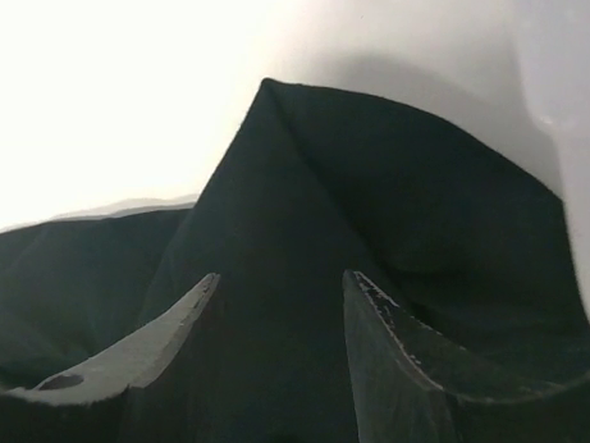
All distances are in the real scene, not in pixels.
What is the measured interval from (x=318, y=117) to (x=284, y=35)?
0.051m

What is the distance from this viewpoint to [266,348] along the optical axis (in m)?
0.227

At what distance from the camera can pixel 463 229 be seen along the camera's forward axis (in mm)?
175

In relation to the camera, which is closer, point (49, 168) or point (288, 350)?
point (288, 350)

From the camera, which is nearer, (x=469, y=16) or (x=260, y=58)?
(x=469, y=16)

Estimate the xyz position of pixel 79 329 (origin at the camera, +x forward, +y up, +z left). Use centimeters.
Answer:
(30.1, -6.6, 13.1)

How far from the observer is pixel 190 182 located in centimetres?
26.3

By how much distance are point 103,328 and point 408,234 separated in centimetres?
18.5

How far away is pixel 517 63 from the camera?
169 mm

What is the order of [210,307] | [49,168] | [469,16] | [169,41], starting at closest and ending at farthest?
[210,307], [469,16], [169,41], [49,168]

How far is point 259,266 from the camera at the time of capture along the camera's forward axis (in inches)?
8.22

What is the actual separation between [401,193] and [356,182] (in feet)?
0.057

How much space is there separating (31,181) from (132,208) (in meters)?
0.107

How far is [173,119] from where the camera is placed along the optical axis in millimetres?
260

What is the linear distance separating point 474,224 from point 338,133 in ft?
0.191

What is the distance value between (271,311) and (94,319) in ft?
0.418

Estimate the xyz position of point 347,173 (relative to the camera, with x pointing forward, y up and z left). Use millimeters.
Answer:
(190, 18, -20)

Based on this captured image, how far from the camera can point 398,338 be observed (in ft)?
0.306

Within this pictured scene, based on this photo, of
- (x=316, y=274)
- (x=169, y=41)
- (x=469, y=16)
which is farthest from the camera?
(x=169, y=41)

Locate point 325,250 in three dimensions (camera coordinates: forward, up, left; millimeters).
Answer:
(201, -12, -12)

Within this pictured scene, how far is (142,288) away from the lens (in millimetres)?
262

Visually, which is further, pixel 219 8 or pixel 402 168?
pixel 219 8

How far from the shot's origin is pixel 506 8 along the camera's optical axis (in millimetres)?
167
